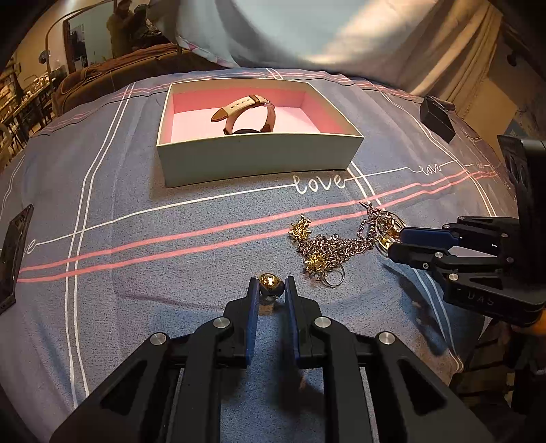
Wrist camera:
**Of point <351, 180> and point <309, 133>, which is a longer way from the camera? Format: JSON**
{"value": "point <351, 180>"}

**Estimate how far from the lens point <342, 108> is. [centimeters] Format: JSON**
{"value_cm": 32.4}

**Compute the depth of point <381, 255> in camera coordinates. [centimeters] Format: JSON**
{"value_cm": 17.5}

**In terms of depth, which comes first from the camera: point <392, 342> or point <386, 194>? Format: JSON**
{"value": "point <392, 342>"}

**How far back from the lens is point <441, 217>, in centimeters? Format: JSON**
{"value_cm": 21.9}

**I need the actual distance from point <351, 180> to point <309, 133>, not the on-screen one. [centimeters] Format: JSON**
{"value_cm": 8.6}

